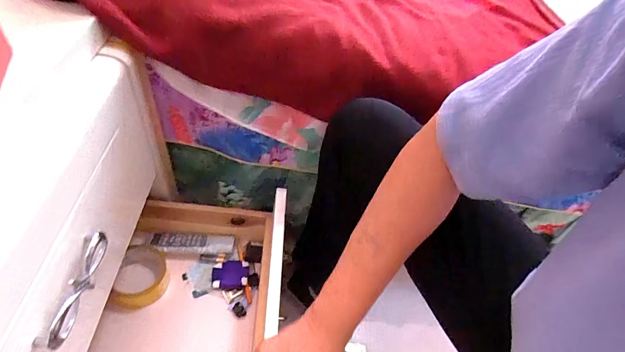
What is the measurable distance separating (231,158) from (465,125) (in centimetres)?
38.6

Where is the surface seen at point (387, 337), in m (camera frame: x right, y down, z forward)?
(0.154, 0.333, 0.690)

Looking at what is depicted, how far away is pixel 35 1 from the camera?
1.233 ft

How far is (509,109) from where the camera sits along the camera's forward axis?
234mm

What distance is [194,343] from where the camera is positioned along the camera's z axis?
52.7 cm

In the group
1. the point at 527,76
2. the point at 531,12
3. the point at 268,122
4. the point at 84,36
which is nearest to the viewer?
the point at 527,76

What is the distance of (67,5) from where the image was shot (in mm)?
375

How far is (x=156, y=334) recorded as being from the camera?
52.2 centimetres

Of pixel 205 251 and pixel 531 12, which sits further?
pixel 531 12

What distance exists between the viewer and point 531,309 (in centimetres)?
25.0

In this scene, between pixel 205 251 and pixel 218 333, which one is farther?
pixel 205 251

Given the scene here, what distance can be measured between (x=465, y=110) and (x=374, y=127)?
0.615 ft

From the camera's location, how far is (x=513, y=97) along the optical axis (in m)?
0.234

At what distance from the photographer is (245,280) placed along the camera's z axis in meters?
0.575

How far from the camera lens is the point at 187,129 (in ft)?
1.751

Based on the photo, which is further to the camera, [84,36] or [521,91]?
[84,36]

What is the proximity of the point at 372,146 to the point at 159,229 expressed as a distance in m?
0.411

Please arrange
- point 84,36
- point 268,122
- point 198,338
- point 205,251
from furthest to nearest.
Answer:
point 205,251
point 198,338
point 268,122
point 84,36

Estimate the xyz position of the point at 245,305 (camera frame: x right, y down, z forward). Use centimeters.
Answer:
(-11.3, 21.7, 56.1)

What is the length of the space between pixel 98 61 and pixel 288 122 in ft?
0.776

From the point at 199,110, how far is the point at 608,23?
455 mm

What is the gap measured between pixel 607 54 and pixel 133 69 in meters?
0.433

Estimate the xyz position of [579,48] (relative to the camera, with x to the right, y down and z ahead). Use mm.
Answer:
(160, -76, 204)
